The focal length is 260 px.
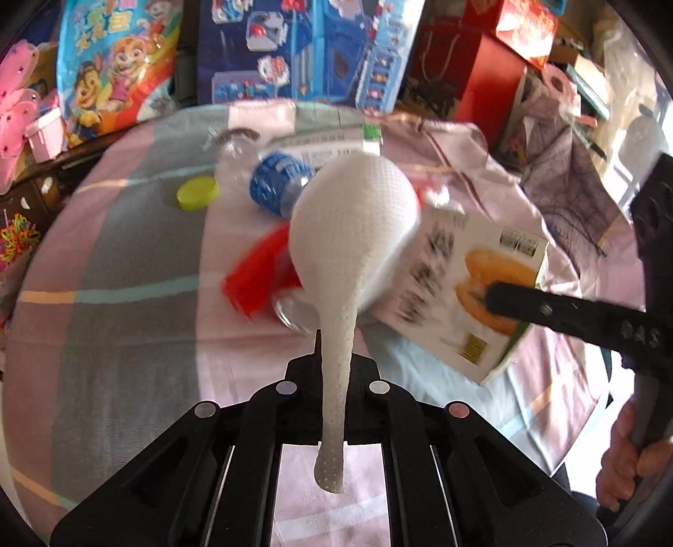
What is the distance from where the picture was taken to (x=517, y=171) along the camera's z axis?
2.020 feet

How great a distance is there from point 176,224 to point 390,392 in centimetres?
27.9

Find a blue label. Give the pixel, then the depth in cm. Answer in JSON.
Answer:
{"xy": [282, 181], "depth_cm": 23.5}

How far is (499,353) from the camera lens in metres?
0.122

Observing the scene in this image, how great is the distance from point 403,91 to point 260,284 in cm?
98.3

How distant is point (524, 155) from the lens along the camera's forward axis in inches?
21.52

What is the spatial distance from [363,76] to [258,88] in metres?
0.212

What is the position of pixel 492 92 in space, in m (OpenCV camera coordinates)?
(0.473, -0.522, 0.496)

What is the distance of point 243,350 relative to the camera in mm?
181

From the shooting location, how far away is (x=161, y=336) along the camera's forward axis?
0.174 metres

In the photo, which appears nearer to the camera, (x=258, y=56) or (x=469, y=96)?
(x=258, y=56)

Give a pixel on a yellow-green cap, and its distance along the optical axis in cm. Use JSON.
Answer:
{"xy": [198, 192], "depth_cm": 27.6}

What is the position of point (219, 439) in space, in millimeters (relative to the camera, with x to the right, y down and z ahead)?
(-31, 47, 57)

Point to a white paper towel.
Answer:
(353,227)

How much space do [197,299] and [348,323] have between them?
174 millimetres

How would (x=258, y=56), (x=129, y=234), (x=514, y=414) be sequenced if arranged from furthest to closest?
(x=258, y=56) > (x=129, y=234) > (x=514, y=414)

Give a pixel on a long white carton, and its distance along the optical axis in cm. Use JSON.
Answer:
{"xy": [320, 141], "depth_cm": 30.2}

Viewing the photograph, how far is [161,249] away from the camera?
22.8cm

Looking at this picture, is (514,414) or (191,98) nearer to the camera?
(514,414)

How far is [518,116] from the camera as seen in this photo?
534 mm

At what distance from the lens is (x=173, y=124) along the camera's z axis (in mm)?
372
